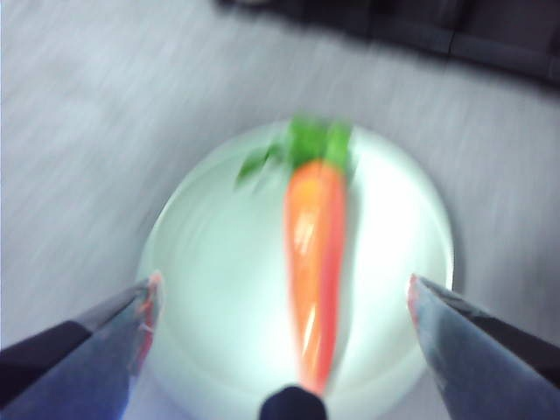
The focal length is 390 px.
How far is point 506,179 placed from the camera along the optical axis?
262 millimetres

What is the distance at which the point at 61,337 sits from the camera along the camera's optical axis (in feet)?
0.243

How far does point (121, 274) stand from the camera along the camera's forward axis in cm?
30.4

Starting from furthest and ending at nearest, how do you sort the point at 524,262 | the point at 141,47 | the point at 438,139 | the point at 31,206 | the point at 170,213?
1. the point at 141,47
2. the point at 31,206
3. the point at 170,213
4. the point at 438,139
5. the point at 524,262

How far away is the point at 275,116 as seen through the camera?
33.1 centimetres

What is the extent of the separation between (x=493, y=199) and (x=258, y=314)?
0.172m

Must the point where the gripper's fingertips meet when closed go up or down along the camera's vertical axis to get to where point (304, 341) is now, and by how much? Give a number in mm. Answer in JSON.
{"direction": "down", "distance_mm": 52}

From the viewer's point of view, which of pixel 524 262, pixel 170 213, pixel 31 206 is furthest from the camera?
pixel 31 206

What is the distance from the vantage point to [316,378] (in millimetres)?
225

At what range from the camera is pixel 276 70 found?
0.353 m

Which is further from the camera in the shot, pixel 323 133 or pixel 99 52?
pixel 99 52

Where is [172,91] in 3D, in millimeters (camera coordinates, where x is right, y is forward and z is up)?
(-108, 374, 111)

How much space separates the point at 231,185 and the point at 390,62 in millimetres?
165

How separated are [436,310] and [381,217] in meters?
0.176

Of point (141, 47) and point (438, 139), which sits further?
point (141, 47)

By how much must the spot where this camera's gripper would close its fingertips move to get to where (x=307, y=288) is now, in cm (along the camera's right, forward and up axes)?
(1.2, 10.0, -2.1)

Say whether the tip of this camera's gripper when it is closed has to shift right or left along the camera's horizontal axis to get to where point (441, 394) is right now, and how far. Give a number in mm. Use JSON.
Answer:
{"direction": "right", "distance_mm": 21}

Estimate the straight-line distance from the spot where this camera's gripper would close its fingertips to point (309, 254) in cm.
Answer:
10.6

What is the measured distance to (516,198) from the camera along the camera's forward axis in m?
0.256

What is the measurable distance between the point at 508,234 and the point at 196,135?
25.1cm

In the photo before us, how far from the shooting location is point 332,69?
0.338 meters

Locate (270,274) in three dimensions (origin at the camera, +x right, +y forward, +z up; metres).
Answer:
(-0.011, 0.274, -0.046)

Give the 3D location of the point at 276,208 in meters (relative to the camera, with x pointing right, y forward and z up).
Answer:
(-0.008, 0.294, 0.000)

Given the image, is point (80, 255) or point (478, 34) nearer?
point (478, 34)

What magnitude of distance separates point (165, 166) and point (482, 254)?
251 millimetres

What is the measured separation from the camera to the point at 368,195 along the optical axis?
0.916 ft

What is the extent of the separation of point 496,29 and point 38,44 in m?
0.481
